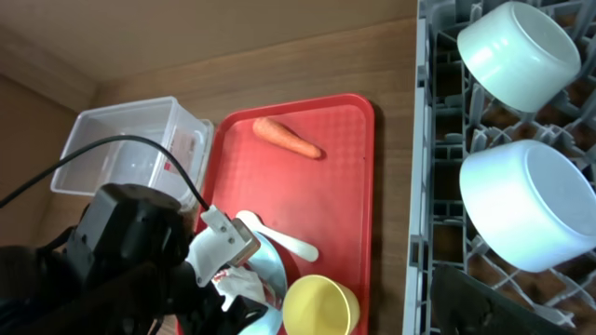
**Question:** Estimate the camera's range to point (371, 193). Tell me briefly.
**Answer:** About 39.9cm from the camera.

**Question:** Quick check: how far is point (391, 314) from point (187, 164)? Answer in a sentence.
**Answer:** I'd say 40.2cm.

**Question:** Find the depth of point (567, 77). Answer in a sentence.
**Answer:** The depth is 28.0cm.

